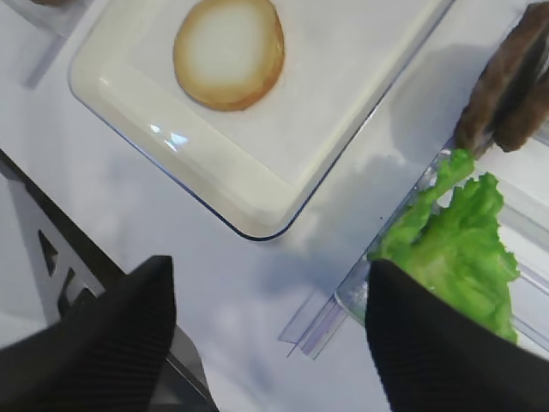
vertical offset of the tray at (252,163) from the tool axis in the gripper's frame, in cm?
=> Move the gripper 3.1 centimetres down.
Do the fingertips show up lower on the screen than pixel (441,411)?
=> No.
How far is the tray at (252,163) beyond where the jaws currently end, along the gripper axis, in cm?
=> 20.8 centimetres more.
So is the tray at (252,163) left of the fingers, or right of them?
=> For the tray at (252,163), it's left.
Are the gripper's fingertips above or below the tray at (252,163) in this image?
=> In the image, the gripper's fingertips are below the tray at (252,163).
